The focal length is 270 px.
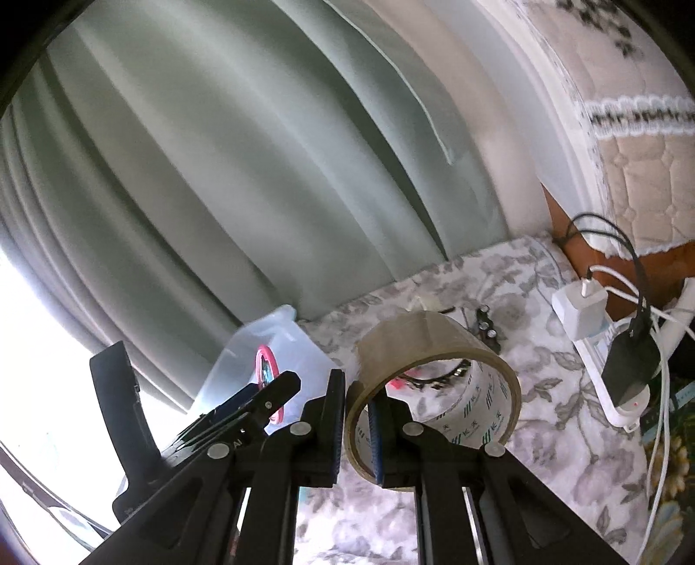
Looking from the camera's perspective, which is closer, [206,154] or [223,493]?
[223,493]

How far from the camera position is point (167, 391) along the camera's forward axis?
43.0 cm

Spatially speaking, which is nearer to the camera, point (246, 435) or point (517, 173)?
point (246, 435)

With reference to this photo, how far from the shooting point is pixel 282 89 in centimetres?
28.9

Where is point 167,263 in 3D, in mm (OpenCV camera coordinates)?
(-417, -81, 502)

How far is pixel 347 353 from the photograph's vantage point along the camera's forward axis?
50.8 cm

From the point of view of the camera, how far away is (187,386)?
0.45 m

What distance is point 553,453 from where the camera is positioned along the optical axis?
0.17 meters

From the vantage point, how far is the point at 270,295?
24.99 inches

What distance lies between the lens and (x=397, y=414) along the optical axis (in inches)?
3.25

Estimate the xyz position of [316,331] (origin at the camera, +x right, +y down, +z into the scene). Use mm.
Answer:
(-84, 76, 637)

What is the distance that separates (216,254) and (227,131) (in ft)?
0.92

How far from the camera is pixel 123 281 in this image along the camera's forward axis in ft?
1.31

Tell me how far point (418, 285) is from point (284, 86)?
42.2 centimetres

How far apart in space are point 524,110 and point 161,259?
0.70 m

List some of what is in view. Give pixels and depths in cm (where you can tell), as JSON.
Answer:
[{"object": "container", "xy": [278, 339], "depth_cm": 35.3}, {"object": "studded black headband", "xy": [439, 378], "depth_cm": 33.0}, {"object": "brown tape roll", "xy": [426, 339], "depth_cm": 9.5}, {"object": "pink mirror", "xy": [265, 363]}, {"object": "white charger", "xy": [580, 309], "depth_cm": 18.0}]

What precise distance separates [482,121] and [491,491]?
0.45 m
